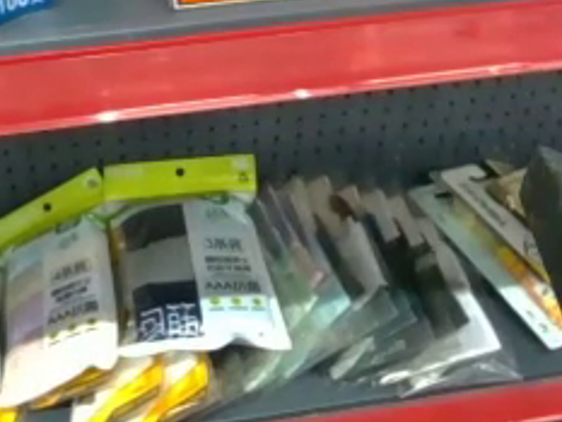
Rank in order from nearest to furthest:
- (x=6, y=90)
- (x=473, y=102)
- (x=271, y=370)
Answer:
(x=6, y=90), (x=271, y=370), (x=473, y=102)

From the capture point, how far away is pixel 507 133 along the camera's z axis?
3.181 ft

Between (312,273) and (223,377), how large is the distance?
0.140 meters

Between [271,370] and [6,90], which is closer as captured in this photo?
[6,90]

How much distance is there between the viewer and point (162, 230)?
725mm

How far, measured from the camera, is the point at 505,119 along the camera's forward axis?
0.954 m

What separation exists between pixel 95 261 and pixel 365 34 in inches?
15.14

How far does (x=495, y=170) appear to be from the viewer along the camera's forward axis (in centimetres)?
96.0

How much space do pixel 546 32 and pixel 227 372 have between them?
375mm

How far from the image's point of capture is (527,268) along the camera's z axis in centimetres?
83.3

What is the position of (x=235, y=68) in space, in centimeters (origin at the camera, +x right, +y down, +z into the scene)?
(-2.5, -7.3, 41.0)

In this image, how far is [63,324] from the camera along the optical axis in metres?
0.675

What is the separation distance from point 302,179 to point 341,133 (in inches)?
2.85

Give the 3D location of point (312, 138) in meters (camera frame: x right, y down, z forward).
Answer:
(0.030, -0.079, 0.886)

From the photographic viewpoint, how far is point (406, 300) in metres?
0.756

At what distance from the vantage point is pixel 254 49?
1.346 feet

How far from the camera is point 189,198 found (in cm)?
76.4

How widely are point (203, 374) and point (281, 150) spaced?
0.305 metres

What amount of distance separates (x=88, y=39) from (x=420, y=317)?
1.504 ft

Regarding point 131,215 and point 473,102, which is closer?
point 131,215

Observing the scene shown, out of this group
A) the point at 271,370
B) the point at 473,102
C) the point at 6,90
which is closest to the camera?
the point at 6,90

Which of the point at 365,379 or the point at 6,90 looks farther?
the point at 365,379

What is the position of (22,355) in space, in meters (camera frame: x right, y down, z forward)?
(-0.227, 0.128, 0.674)
